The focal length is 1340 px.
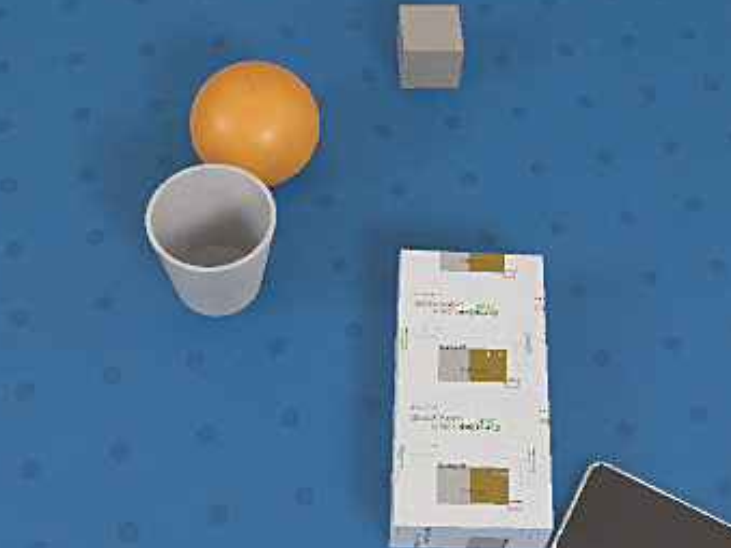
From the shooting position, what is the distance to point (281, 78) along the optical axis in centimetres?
87.0

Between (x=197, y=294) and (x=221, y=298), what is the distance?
15mm

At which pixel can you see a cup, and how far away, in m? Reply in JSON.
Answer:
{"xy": [212, 236], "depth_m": 0.880}

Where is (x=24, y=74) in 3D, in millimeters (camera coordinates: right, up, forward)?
(-236, 140, 957)

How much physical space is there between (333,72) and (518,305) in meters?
0.244

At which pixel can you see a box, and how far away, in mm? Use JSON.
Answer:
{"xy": [471, 404], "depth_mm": 797}

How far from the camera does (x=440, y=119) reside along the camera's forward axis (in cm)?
94.8

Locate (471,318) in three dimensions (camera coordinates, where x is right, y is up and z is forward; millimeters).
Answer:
(65, -27, 826)

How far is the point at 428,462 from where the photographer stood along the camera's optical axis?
779 mm

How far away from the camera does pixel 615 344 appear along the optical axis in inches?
33.94

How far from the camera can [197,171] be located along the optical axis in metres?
0.831

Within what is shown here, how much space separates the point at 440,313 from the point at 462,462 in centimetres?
9.7

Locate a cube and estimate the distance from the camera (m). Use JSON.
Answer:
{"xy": [430, 46], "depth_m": 0.928}

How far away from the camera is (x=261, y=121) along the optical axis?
854 millimetres

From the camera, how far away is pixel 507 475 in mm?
775

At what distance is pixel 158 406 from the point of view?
2.736 ft
